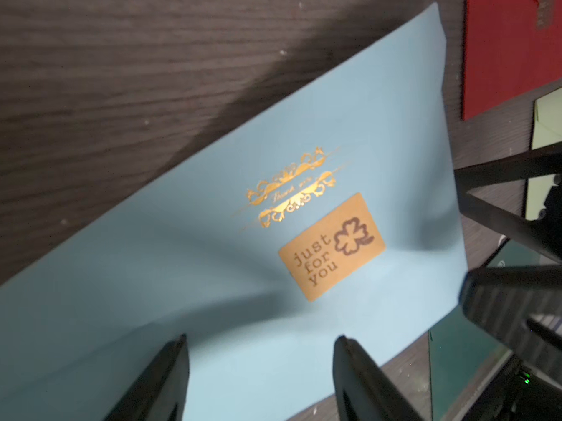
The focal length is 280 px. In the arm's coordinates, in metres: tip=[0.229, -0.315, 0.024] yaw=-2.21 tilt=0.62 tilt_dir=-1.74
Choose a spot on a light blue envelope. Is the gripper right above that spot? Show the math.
Light blue envelope: at (12, 381)
Going straight down, the gripper lands at: (241, 343)
Gap right in the image ≈ -0.064 m
Gap up in the image ≈ 0.012 m, ignoring height (the point only appears below the landing spot because of the viewpoint)
Image right, in the arm's axes = (cos(yaw), sin(yaw)) = (cos(-2.21), sin(-2.21)) = (-0.597, -0.803)
Image up, in the arm's axes = (-sin(yaw), cos(yaw)) = (0.803, -0.597)
Move = gap right · image right + gap up · image up = -0.064 · (-0.597, -0.803) + 0.012 · (0.803, -0.597) = (0.048, 0.044) m
Goal = tip + move = (0.229, -0.315) + (0.048, 0.044) = (0.277, -0.271) m
Distance to move = √(0.048² + 0.044²) = 0.065 m
Lined up (within 0.02 m)? 0.065 ≥ 0.02, so no
